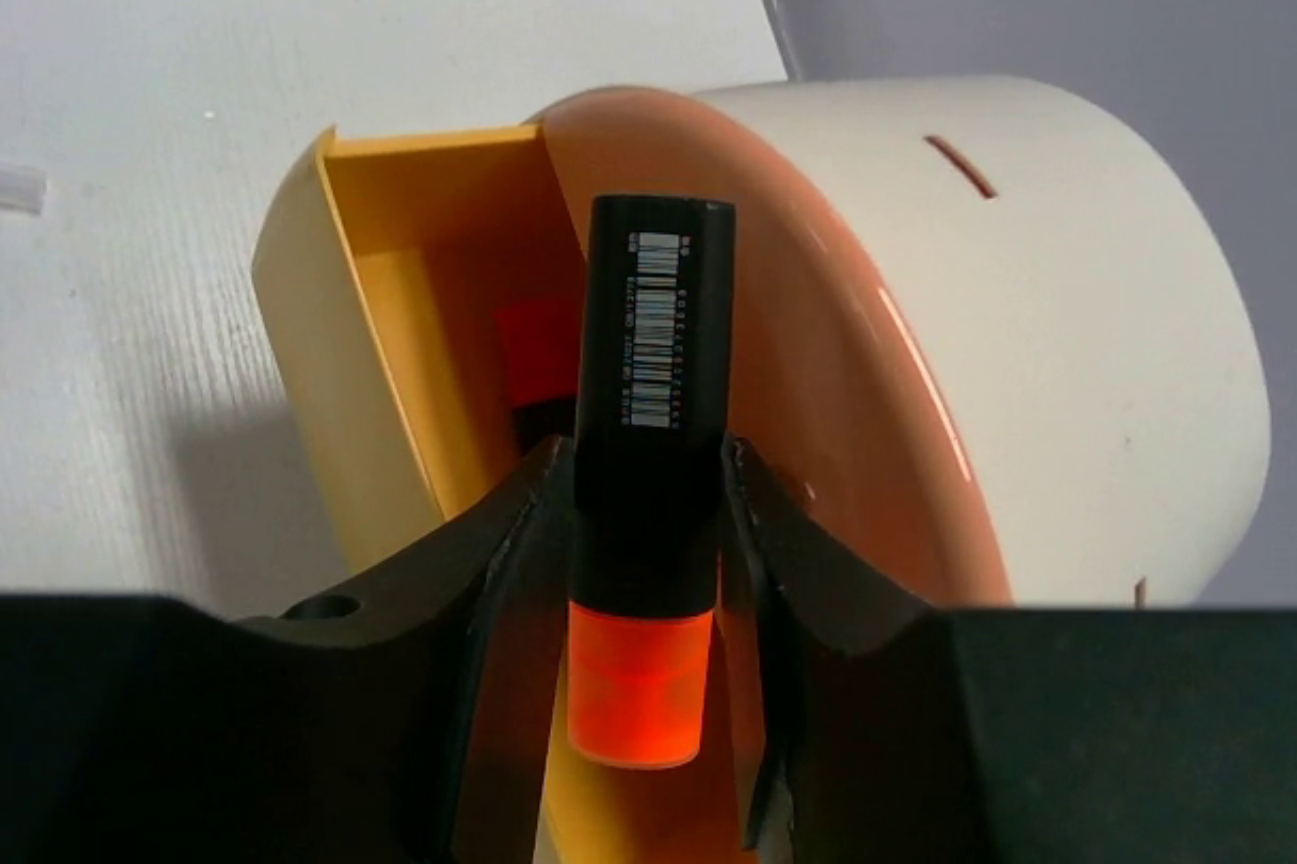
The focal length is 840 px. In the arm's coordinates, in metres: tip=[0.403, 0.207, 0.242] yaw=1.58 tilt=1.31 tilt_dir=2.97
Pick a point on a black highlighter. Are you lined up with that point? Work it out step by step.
Black highlighter: at (658, 331)
Going straight down, the gripper lands at: (647, 457)
Gap right in the picture ≈ -0.010 m
Gap up in the picture ≈ 0.015 m
Picture right, in the arm's axes = (cos(yaw), sin(yaw)) = (cos(1.58), sin(1.58)) = (-0.009, 1.000)
Picture up, in the arm's axes = (-sin(yaw), cos(yaw)) = (-1.000, -0.009)
Move = gap right · picture right + gap up · picture up = -0.010 · (-0.009, 1.000) + 0.015 · (-1.000, -0.009) = (-0.015, -0.010) m
Goal = tip + move = (0.403, 0.207) + (-0.015, -0.010) = (0.388, 0.197) m
Length of the move = √((-0.015)² + (-0.010)²) = 0.018 m
Lined up (within 0.02 m)? 0.018 < 0.02, so yes
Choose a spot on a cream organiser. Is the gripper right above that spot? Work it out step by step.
Cream organiser: at (1046, 248)
Going straight down, the gripper lands at: (647, 457)
Gap right in the picture ≈ 0.090 m
Gap up in the picture ≈ 0.058 m
Picture right, in the arm's axes = (cos(yaw), sin(yaw)) = (cos(1.58), sin(1.58)) = (-0.009, 1.000)
Picture up, in the arm's axes = (-sin(yaw), cos(yaw)) = (-1.000, -0.009)
Move = gap right · picture right + gap up · picture up = 0.090 · (-0.009, 1.000) + 0.058 · (-1.000, -0.009) = (-0.059, 0.089) m
Goal = tip + move = (0.403, 0.207) + (-0.059, 0.089) = (0.344, 0.296) m
Length of the move = √((-0.059)² + 0.089²) = 0.107 m
Lined up (within 0.02 m)? 0.107 ≥ 0.02, so no
